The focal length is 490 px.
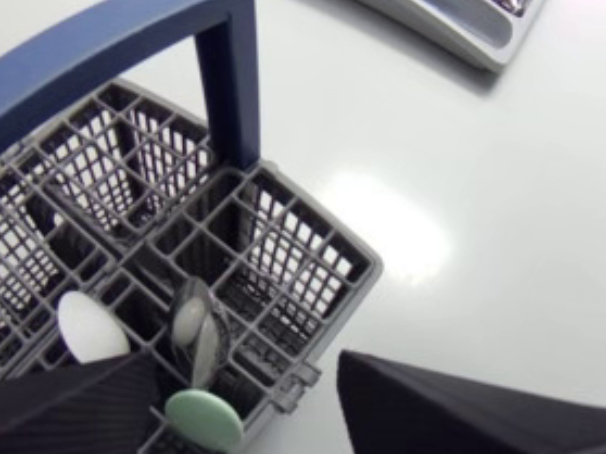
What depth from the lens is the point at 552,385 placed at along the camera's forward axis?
0.962 ft

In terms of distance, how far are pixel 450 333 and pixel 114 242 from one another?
219 millimetres

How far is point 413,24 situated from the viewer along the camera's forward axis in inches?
16.79

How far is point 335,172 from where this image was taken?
34.6 centimetres

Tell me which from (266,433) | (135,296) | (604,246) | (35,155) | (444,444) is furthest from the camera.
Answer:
(604,246)

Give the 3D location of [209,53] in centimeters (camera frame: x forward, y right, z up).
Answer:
(14.0, -2.7, 5.3)

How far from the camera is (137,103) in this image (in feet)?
0.666

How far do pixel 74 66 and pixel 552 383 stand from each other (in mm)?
330

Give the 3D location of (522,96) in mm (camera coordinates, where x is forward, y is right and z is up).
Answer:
(424, 210, 123)

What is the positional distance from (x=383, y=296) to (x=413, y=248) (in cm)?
4.3

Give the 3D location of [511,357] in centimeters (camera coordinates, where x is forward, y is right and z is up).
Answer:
(29.9, 14.0, -8.5)

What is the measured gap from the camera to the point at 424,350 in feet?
0.962

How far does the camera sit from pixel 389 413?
0.083 meters

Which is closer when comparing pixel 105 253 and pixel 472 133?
pixel 105 253

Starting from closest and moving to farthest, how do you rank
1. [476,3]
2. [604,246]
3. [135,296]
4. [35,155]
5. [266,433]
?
[135,296] < [35,155] < [266,433] < [604,246] < [476,3]

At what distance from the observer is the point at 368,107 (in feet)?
1.252

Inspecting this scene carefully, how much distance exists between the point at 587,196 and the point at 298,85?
0.266 metres

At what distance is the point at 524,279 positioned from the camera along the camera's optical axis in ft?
1.079

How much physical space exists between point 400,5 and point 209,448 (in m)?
0.407

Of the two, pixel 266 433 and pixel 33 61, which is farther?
pixel 266 433

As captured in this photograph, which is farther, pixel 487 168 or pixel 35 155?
pixel 487 168

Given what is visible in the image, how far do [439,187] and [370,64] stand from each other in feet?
0.430

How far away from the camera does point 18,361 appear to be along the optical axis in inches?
5.57
